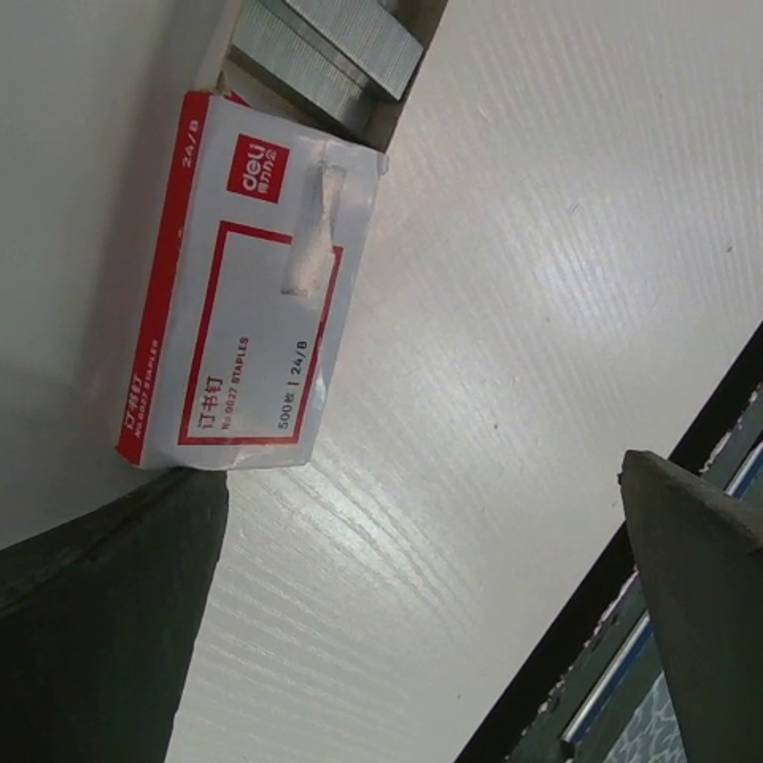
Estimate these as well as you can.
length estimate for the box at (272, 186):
3 inches
